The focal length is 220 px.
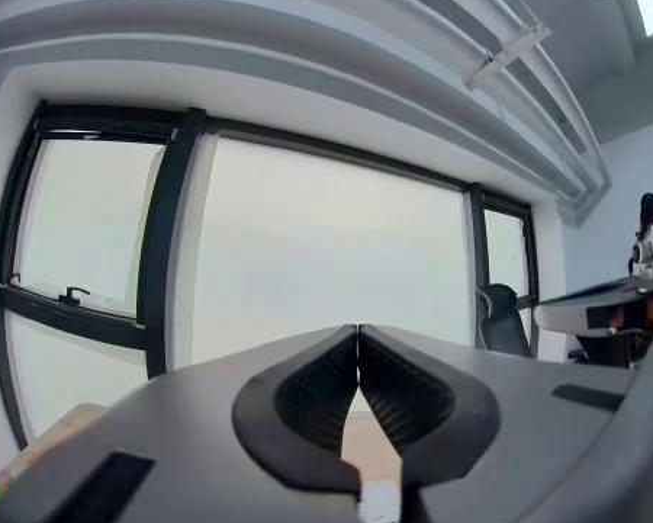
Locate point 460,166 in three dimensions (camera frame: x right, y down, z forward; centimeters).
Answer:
(75.4, -52.1, 101.2)

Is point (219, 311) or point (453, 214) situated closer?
point (219, 311)

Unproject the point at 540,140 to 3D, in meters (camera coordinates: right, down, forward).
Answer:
(1.384, -0.738, 0.879)

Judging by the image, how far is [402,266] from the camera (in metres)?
1.096

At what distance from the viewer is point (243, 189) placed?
0.865 m

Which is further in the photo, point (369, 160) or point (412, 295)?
point (412, 295)

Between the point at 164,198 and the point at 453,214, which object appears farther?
the point at 453,214

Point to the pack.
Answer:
[383,515]

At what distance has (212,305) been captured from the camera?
82.7 centimetres

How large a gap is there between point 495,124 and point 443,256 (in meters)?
0.859

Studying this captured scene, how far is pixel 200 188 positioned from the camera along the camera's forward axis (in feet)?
2.642

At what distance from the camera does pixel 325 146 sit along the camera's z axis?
91.0 centimetres

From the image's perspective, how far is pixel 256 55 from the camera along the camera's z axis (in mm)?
539

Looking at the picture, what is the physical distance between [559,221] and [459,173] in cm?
120.6

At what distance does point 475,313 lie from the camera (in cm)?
121.7

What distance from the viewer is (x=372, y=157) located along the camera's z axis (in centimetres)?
99.1

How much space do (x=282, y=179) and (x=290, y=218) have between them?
0.592 ft

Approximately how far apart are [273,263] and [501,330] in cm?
102.9
